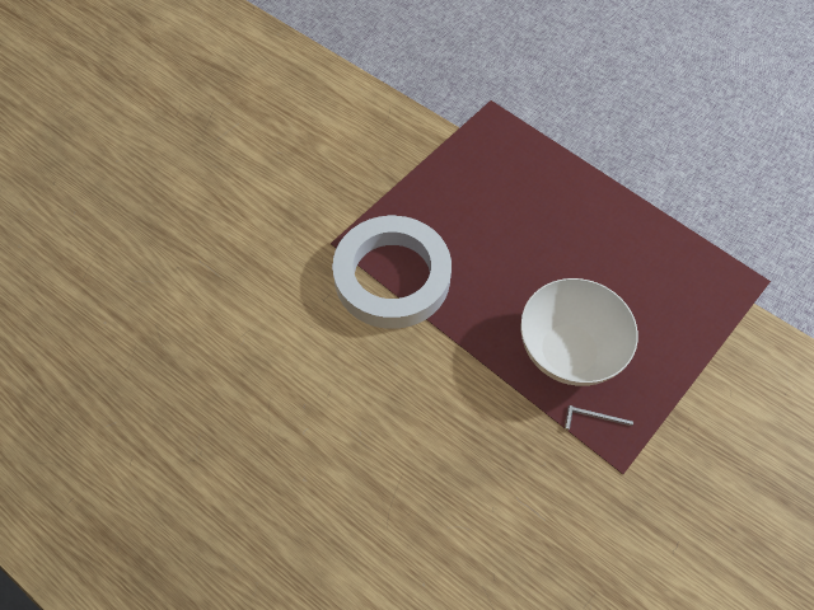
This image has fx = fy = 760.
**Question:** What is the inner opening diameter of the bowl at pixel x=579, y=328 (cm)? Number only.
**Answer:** 10.2

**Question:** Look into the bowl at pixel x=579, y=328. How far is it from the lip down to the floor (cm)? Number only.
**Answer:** 4.4

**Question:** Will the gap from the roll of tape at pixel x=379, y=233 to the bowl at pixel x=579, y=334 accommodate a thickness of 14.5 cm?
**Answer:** no

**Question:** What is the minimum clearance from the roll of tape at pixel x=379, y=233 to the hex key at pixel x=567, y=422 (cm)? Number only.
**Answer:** 15.4

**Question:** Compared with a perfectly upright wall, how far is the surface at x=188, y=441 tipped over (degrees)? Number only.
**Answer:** 90

